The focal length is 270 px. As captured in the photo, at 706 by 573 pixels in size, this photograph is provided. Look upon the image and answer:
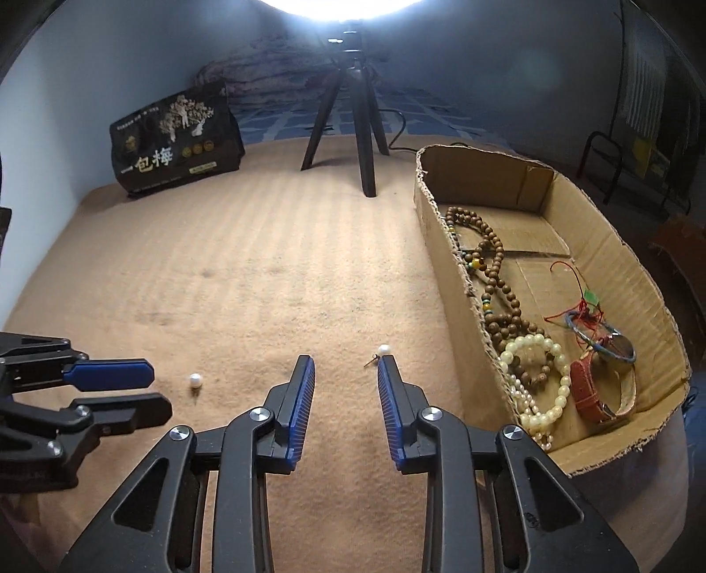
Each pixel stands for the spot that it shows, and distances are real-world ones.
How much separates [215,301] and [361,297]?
0.111m

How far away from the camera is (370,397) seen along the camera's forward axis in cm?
14.1

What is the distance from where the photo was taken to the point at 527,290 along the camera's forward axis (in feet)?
0.580

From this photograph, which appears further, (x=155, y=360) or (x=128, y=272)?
(x=128, y=272)

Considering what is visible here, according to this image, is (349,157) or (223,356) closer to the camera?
(223,356)

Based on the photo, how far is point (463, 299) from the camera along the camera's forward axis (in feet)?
0.369

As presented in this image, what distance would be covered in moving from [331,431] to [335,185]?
0.264 meters

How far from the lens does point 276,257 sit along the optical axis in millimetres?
220

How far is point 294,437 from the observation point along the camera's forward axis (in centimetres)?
7.1

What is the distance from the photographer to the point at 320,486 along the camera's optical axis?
11.0 cm

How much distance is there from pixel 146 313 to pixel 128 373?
0.091m

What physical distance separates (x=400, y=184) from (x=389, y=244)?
0.121 m

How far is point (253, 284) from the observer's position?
0.201 m

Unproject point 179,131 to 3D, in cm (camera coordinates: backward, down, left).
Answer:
(-30.2, -24.8, 25.8)

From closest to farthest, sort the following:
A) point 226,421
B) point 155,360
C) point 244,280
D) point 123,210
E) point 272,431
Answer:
1. point 272,431
2. point 226,421
3. point 155,360
4. point 244,280
5. point 123,210

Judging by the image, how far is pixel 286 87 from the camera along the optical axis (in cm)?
78.1

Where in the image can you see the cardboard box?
[626, 282]

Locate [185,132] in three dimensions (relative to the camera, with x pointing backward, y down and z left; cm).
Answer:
(-30.6, -24.5, 24.7)
